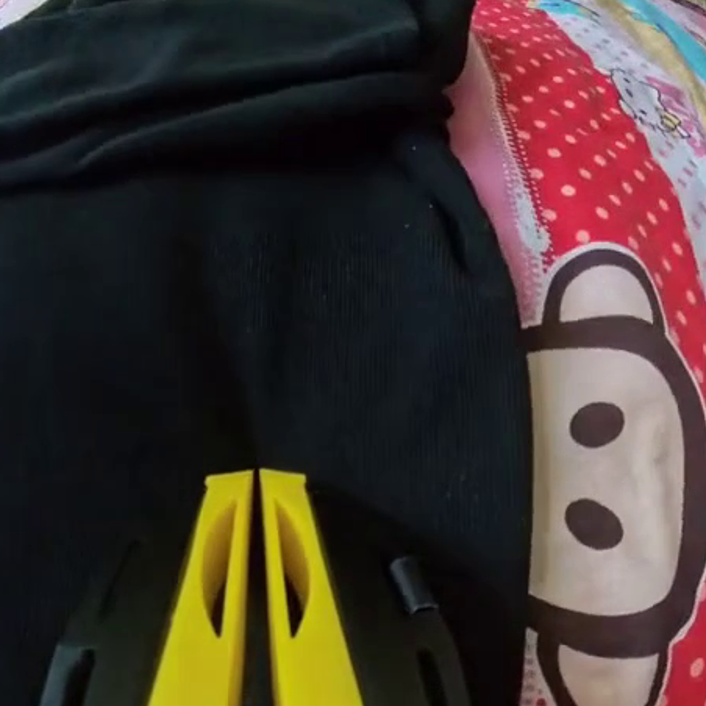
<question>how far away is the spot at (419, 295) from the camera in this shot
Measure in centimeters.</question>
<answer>17.2</answer>
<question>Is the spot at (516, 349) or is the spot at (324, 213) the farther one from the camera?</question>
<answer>spot at (324, 213)</answer>
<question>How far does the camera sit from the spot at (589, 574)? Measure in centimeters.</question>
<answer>13.7</answer>
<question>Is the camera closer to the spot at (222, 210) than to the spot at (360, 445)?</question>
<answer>No.</answer>
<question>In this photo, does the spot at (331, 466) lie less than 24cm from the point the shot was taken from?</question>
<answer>Yes.</answer>
